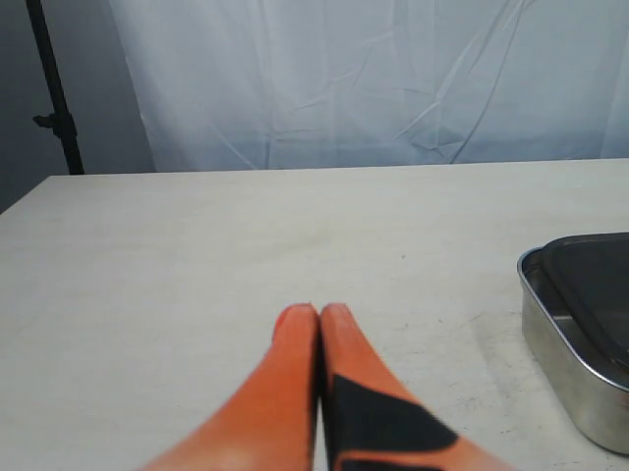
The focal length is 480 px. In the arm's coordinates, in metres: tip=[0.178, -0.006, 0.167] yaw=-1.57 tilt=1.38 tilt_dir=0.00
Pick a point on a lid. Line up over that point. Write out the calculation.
Lid: pixel (586, 267)
Going straight down, the gripper lands: below the picture
Gap right in the picture: about 0.195 m
Gap up in the picture: about 0.197 m
Picture right, in the arm's axes = (cos(yaw), sin(yaw)) = (cos(-1.57), sin(-1.57)) = (0.001, -1.000)
Picture up, in the arm's axes = (-sin(yaw), cos(yaw)) = (1.000, 0.001)
Move = gap right * picture right + gap up * picture up = 0.195 * (0.001, -1.000) + 0.197 * (1.000, 0.001) = (0.197, -0.195) m
New position = tip + move = (0.178, -0.006) + (0.197, -0.195) = (0.375, -0.201) m
Length of the move = sqrt(0.197^2 + (-0.195)^2) = 0.277 m
Already lined up (within 0.02 m)? 0.277 >= 0.02, so no
